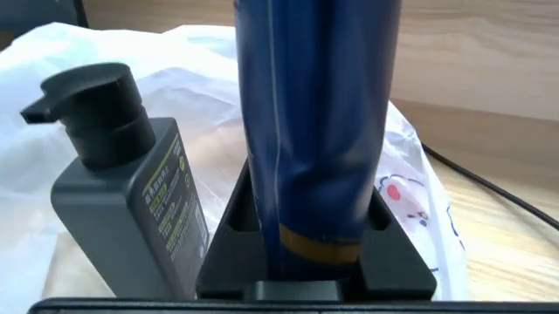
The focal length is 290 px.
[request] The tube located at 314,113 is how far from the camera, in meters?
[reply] The camera is separated from the tube located at 314,113 by 0.049 meters.
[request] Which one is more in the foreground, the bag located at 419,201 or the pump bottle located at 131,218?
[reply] Between the bag located at 419,201 and the pump bottle located at 131,218, the one more in the foreground is the pump bottle.
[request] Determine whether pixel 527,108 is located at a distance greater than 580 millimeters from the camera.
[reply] no
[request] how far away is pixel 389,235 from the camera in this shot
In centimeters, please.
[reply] Measured from the camera, pixel 389,235 is 7.8 centimeters away.
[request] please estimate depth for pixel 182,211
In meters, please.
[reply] Seen from the camera, pixel 182,211 lies at a depth of 0.153 meters.
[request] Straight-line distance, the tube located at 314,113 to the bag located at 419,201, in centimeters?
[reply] The distance of the tube located at 314,113 from the bag located at 419,201 is about 14.7 centimeters.
